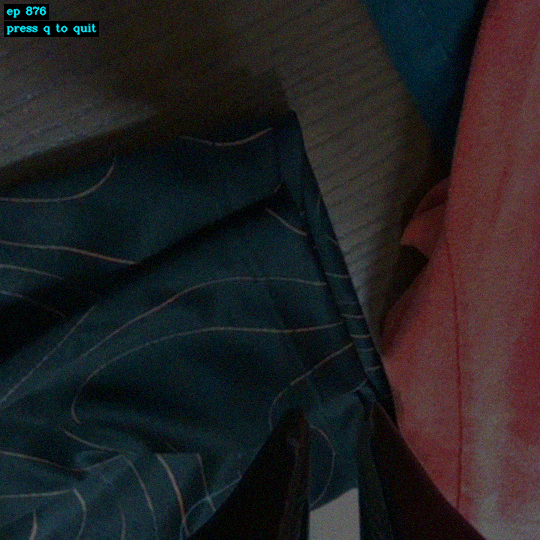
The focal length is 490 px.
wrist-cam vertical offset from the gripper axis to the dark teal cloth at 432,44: 7.2 cm up
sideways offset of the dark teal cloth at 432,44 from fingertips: 2.8 cm right
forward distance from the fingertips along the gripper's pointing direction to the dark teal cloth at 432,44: 7.5 cm
